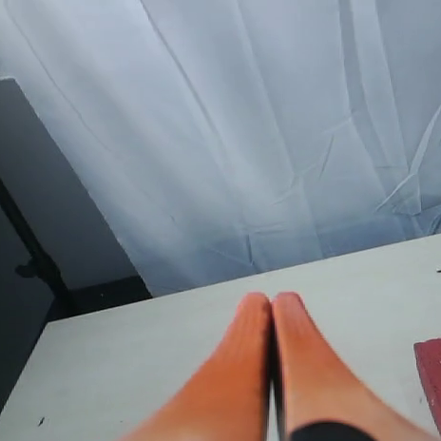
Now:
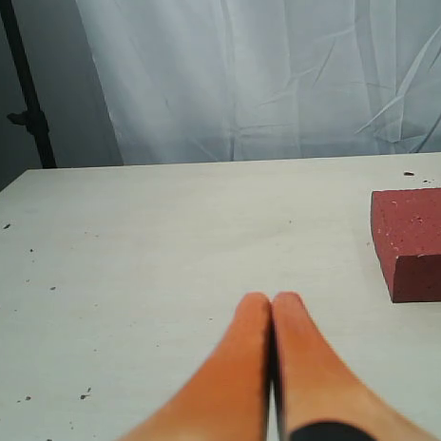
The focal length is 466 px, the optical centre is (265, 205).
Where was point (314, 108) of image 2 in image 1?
[325, 199]
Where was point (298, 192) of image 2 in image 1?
[329, 317]
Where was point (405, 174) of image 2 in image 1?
[438, 272]
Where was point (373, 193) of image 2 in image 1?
[416, 346]
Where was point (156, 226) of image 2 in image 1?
hidden
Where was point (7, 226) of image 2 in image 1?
[39, 416]
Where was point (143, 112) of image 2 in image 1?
[149, 234]
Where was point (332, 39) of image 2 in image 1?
[331, 134]
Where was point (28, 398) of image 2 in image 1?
out of view
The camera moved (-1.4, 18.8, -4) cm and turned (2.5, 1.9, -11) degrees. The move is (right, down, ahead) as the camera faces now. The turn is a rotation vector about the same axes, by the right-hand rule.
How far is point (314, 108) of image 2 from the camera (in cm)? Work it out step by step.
Same point in image 1: (325, 199)
Lens distortion: small
Without the rotation = (325, 199) rotated by (-2.5, -1.9, 11) degrees = (308, 229)
Parallax in y = 229 - 108 = 121 px
Pixels from centre = 229 - 205 = 24 px
Depth = (focal length · move down - pixels from centre · move ahead) / parallax = (466 · 18.8 - 24 · (-4)) / 121 = (8760.8 - (-96)) / 121 = 8856.8 / 121 = 73.2 cm
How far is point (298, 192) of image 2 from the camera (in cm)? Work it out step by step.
Same point in image 1: (329, 317)
Lens distortion: small
Without the rotation = (329, 317) rotated by (-2.5, -1.9, 11) degrees = (289, 347)
Parallax in y = 347 - 192 = 155 px
Pixels from centre = 347 - 205 = 142 px
Depth = (focal length · move down - pixels from centre · move ahead) / parallax = (466 · 18.8 - 142 · (-4)) / 155 = (8760.8 - (-568)) / 155 = 9328.8 / 155 = 60.2 cm
